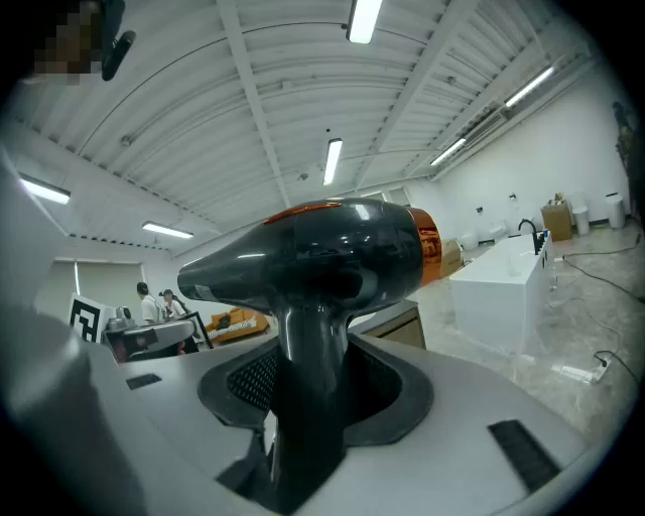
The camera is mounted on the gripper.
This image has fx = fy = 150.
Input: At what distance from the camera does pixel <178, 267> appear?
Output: ~339.5 centimetres
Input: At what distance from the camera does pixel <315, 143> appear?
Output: ~203.1 centimetres
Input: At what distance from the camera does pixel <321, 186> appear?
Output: ~356.6 centimetres
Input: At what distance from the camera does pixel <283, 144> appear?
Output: ~184.5 centimetres
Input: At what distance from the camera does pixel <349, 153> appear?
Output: ~252.4 centimetres
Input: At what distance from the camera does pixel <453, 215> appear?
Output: ~396.5 centimetres
